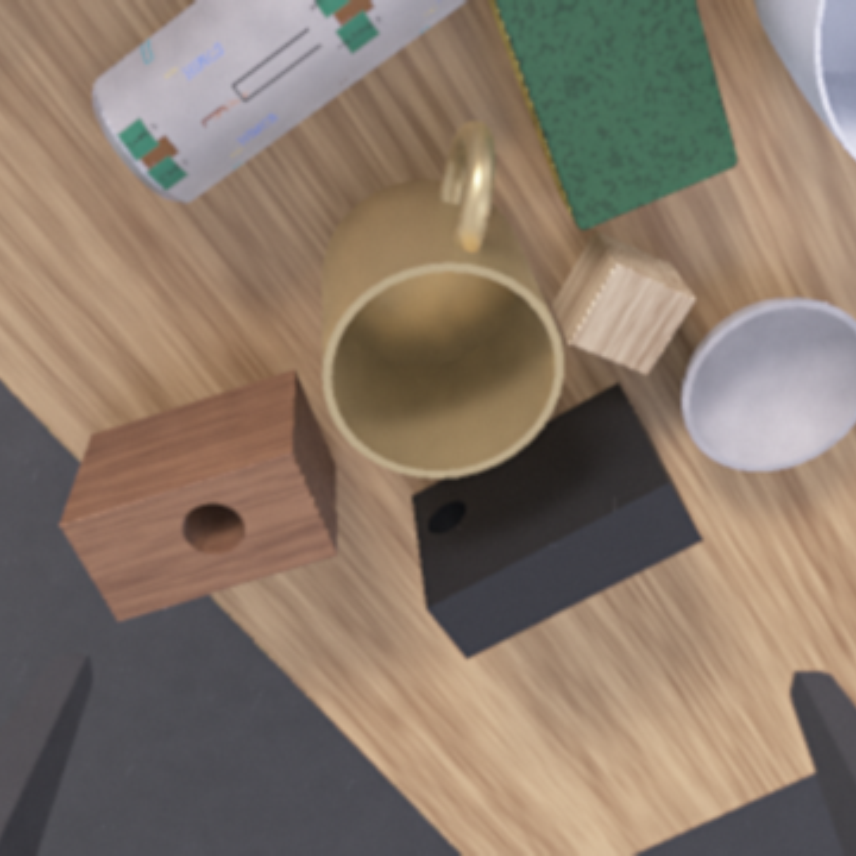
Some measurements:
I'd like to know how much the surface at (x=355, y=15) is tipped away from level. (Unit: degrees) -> 10 deg
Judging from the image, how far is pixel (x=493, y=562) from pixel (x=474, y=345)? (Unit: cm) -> 9.6 cm
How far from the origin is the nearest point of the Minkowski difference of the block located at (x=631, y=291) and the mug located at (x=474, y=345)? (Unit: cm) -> 1.5 cm
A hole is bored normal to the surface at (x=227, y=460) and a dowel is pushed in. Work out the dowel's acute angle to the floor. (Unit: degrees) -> 1 deg
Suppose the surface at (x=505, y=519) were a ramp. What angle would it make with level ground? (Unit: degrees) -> 90 deg
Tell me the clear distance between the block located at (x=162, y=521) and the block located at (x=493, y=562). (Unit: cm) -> 4.0 cm
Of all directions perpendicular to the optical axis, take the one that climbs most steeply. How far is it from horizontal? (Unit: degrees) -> 31 deg
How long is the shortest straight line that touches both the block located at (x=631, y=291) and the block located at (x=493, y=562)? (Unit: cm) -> 2.3 cm
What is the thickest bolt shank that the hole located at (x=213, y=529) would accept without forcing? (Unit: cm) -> 2.5 cm
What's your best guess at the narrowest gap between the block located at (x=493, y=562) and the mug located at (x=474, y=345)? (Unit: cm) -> 4.9 cm
